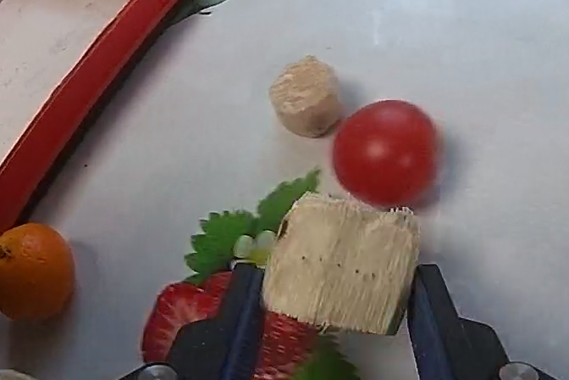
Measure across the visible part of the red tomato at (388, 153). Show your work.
True size ~ 3.3 cm
Opposite edges: (331, 148), (440, 158)
Size in the image = sqrt((440 - 331)**2 + (158 - 148)**2) = 109 px
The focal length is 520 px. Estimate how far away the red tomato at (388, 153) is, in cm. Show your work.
Distance = focal length * true size / size in the image = 520 * 3.3 / 109 = 15.7 cm
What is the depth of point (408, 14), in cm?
21.2
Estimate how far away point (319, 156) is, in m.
0.18
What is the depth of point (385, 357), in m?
0.14
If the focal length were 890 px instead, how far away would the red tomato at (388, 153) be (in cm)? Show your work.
Distance = focal length * true size / size in the image = 890 * 3.3 / 109 = 26.9 cm
